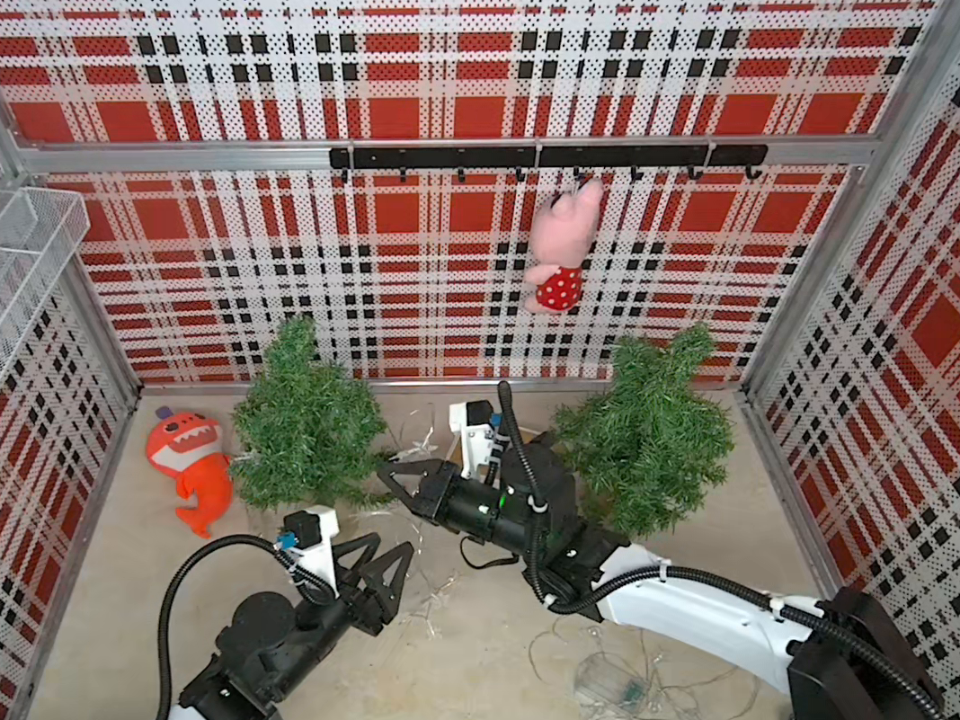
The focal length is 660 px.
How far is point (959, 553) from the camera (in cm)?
81.0
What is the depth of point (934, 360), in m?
0.850
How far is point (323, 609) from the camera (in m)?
0.672
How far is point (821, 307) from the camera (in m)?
1.085
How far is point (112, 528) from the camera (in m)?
1.062
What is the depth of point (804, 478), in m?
1.129
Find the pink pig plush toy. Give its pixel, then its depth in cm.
(565, 228), 91.8 cm
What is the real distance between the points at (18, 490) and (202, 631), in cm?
33.5
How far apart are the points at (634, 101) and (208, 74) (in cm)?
55.9
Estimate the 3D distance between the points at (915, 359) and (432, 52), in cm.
75.2
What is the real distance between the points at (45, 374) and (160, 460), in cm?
21.5
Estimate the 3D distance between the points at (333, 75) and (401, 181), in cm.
15.2
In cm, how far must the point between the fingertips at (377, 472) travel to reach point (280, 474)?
12.6
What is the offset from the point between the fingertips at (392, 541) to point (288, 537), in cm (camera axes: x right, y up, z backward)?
-9.9, 1.8, 10.5
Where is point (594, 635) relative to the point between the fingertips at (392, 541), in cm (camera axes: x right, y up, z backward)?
27.6, -15.3, -16.2
